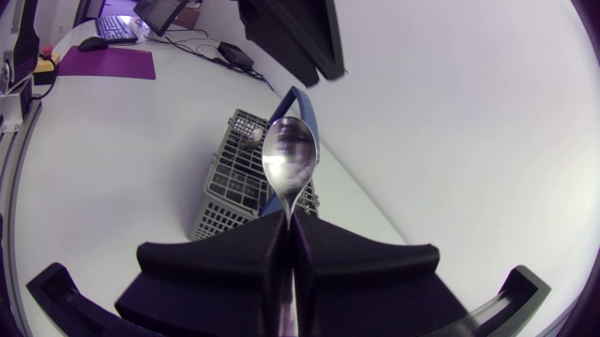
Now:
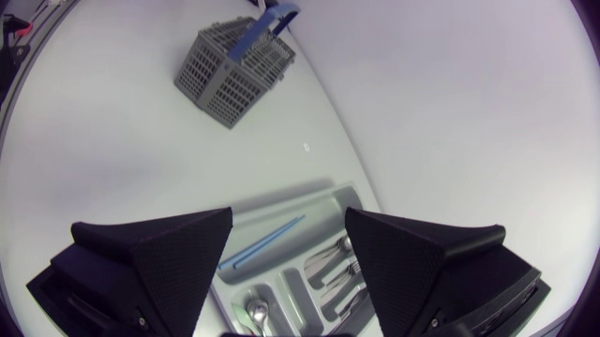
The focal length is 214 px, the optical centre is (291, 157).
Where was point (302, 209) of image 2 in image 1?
hidden
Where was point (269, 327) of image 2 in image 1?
out of view
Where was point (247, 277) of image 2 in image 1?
out of view
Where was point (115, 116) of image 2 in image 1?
hidden
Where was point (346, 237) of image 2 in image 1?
hidden
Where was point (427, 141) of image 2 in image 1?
[445, 179]
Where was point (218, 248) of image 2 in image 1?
on the gripper
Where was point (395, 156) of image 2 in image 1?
[417, 202]
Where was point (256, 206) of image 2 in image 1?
hidden
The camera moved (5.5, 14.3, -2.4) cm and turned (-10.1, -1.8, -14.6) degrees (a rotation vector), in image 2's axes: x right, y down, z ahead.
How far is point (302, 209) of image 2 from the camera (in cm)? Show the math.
Match in image 1: hidden, so can't triangulate
Depth ≈ 39.5 cm
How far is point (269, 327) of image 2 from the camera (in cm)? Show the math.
Match in image 1: out of view, so can't triangulate
Depth ≈ 22.6 cm
